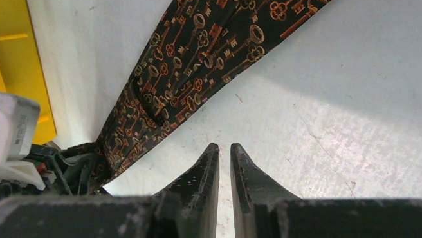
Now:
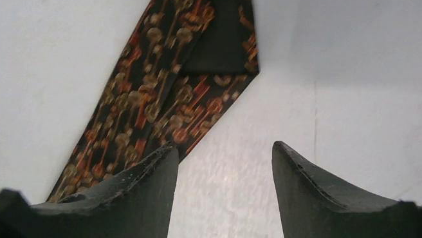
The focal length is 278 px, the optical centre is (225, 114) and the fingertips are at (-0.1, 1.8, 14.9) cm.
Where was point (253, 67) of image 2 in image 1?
out of view
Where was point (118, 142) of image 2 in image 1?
[194, 22]
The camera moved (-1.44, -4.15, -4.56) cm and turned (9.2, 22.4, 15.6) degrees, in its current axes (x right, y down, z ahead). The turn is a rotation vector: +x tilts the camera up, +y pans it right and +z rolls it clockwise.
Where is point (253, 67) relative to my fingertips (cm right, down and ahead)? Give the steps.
Same point in image 1: out of view, so can't triangulate
Depth ~ 17.7 cm
Right of the camera = (x - centre x) * depth / focal length = (253 - 225) * 17.7 / 278 = 1.8 cm
Down from the camera = (y - centre y) * depth / focal length = (67 - 114) * 17.7 / 278 = -3.0 cm
From the fingertips = (right, down, depth) - fingertips = (1.8, -3.0, 17.7) - (-0.1, 1.8, 14.9) = (1.9, -4.8, 2.8) cm
Would closing now pinch that exact spot? no
